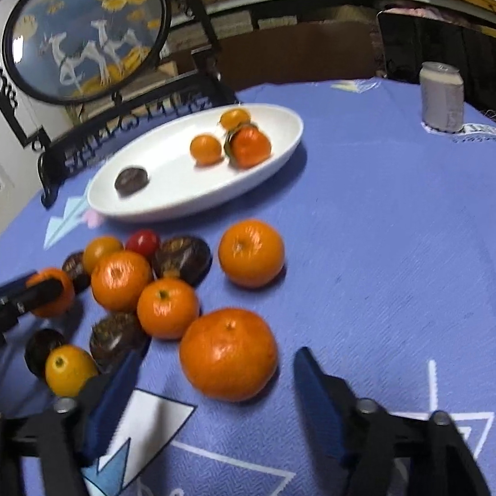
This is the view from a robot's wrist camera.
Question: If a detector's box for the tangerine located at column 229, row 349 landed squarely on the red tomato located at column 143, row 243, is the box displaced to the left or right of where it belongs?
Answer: Left

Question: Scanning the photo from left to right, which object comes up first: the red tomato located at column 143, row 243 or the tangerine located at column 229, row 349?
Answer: The red tomato

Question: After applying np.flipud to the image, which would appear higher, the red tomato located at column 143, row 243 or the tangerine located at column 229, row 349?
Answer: The tangerine

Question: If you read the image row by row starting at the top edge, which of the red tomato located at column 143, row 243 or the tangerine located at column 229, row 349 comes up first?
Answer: The red tomato

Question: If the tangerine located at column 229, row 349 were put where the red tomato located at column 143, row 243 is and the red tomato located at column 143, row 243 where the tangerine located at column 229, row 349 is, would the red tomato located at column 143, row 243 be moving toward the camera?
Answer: Yes

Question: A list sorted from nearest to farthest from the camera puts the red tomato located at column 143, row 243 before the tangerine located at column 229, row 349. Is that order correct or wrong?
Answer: Wrong

